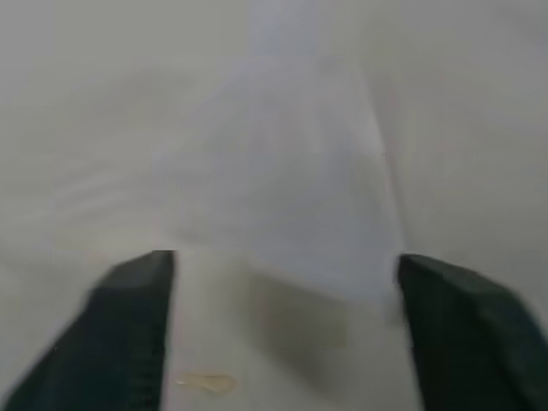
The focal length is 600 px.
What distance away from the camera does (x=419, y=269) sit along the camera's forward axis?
8.9 cm

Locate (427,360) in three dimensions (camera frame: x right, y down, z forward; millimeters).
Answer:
(21, 22, 84)

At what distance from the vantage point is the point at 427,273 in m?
0.09

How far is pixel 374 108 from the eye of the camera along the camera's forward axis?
0.13 metres

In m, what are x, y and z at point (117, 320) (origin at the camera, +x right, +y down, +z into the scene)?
(-0.018, 0.014, 0.070)

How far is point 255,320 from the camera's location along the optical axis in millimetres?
105

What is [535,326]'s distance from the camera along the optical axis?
7.4 cm

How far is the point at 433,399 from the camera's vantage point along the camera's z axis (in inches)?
3.18

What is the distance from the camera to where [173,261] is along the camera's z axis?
0.08 m

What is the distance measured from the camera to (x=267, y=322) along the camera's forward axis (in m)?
0.10

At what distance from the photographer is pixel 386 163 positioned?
0.12 metres
